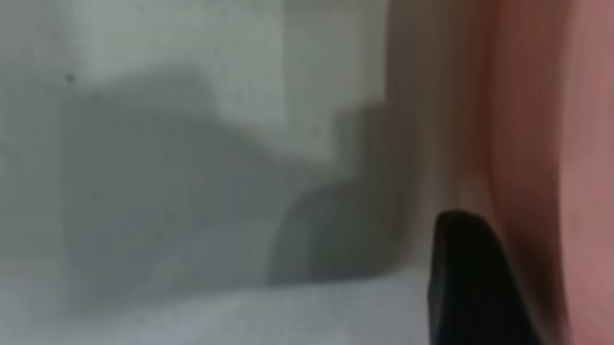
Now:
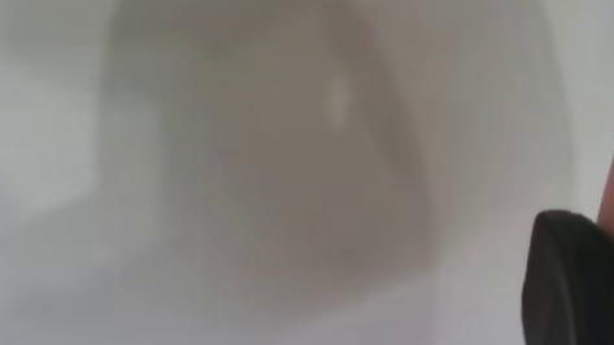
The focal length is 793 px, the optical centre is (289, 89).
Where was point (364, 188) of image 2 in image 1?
out of view
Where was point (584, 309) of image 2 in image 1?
on the gripper
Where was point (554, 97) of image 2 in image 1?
out of view
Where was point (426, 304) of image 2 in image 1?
out of view
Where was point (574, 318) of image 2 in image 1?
on the gripper
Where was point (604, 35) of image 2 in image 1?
out of view
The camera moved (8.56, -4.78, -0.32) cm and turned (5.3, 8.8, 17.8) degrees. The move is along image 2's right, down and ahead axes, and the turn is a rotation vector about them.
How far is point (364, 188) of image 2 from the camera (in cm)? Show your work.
In image 1: out of view, so can't triangulate
Depth by eye ~ 22.7 cm
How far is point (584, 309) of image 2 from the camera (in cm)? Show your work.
In image 1: it moves with the camera, so can't triangulate
Depth by eye ~ 9.9 cm
